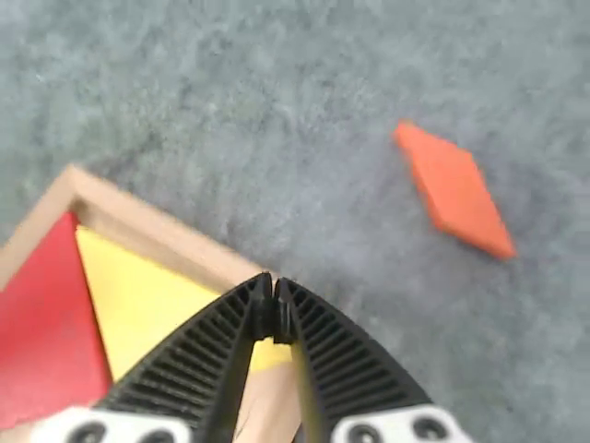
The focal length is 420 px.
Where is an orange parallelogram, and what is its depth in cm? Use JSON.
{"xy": [454, 189], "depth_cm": 18.1}
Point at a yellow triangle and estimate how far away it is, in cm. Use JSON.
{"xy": [158, 315], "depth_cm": 15.2}
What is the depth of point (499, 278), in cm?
18.4
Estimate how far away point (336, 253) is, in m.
0.177
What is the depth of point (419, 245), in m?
0.182
